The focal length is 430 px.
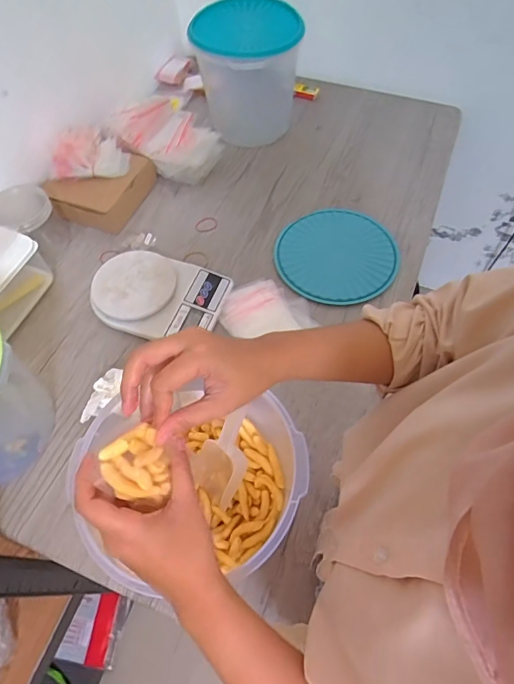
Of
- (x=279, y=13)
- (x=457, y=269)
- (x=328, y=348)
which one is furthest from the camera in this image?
(x=457, y=269)

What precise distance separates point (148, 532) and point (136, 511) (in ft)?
0.06

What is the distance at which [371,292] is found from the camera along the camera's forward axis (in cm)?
70.3

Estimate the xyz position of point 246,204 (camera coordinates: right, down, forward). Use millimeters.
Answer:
(-20, -267, 837)

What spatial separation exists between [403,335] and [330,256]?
1.268ft

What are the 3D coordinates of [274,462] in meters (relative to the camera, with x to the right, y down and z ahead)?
(0.020, 0.139, 0.502)

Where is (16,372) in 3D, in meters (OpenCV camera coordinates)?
(-0.341, 0.044, 0.617)

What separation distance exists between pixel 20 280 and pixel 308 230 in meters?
0.51

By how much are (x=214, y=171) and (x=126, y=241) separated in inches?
9.14

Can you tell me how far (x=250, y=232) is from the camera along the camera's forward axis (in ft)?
2.63

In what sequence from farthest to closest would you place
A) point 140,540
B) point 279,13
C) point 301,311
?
point 279,13 → point 301,311 → point 140,540

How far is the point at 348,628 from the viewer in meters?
0.29

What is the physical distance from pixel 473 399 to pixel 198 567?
0.23 m

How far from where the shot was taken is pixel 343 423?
605 millimetres

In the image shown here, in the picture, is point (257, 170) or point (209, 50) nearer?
point (209, 50)

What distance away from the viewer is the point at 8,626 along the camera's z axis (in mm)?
724

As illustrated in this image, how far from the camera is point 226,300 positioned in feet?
2.30

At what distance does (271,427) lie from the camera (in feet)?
1.68

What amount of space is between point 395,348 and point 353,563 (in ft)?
0.58

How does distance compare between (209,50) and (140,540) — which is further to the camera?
(209,50)

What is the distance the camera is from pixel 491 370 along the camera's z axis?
0.30 meters

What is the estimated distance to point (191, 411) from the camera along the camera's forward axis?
1.029 ft

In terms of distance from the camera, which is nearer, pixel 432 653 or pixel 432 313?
pixel 432 653
